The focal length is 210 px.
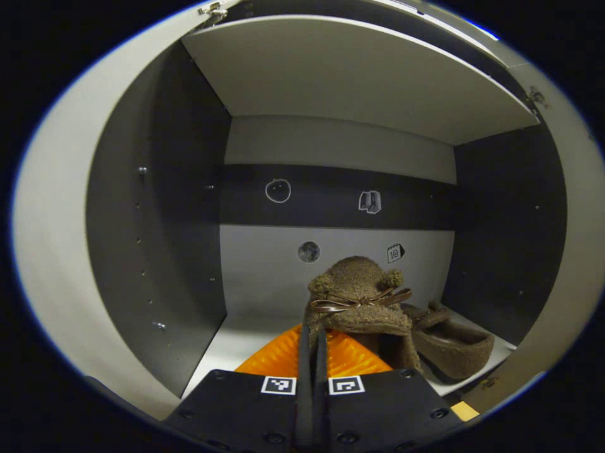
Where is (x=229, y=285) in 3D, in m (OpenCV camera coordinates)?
(-0.143, 0.130, 0.360)

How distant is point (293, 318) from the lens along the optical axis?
368 mm

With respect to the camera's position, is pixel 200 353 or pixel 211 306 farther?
pixel 211 306

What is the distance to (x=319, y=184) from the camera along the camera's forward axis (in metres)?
0.346

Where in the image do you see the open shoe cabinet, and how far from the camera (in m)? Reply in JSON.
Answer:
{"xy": [162, 239], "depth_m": 0.166}

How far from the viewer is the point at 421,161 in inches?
13.48

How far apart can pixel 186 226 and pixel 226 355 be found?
0.727ft

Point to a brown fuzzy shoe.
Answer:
(360, 295)

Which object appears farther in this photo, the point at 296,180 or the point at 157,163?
the point at 296,180

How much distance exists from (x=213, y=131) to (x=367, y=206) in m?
0.303

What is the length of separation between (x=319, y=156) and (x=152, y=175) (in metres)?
0.277

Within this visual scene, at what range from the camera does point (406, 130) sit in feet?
1.081

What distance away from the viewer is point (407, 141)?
0.337 metres

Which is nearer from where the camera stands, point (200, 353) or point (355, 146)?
point (200, 353)

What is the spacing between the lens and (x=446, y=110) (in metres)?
0.209

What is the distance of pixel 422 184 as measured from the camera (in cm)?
34.8

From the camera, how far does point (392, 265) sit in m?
0.364

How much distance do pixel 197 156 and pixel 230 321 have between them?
1.099 feet

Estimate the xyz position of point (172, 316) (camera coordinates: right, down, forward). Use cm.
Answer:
(-14.4, 11.0, 16.7)
